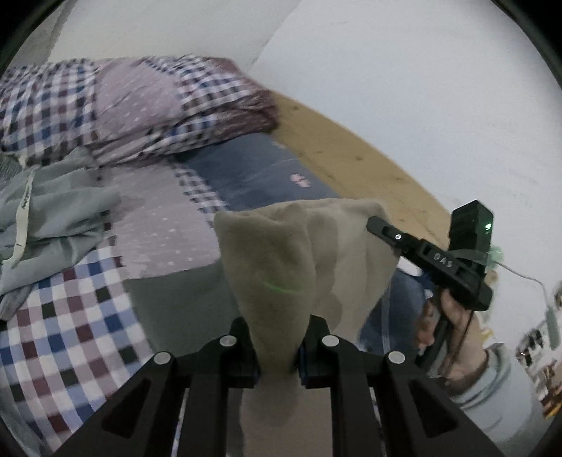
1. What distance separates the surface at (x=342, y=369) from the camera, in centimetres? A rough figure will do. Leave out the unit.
6
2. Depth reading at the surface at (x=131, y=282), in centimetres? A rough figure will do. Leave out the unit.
22
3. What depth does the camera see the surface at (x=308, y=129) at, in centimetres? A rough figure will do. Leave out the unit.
77
